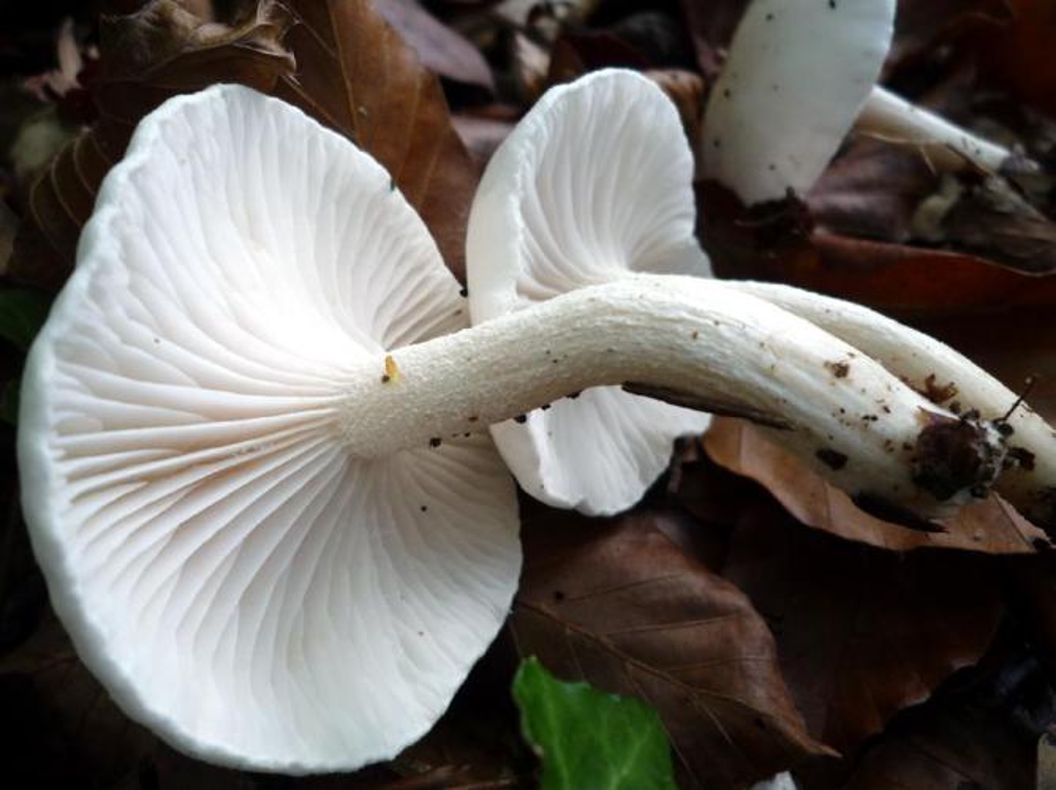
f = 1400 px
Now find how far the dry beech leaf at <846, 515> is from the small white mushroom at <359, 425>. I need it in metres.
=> approximately 0.052 metres
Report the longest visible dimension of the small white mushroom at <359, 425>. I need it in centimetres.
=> approximately 8.1 centimetres
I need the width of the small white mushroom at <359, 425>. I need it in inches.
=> approximately 2.1 inches
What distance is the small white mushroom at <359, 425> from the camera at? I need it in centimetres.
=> approximately 12.3 centimetres
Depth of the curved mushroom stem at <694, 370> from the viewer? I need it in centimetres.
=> approximately 12.0 centimetres
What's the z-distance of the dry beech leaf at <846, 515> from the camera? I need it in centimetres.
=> approximately 14.3 centimetres
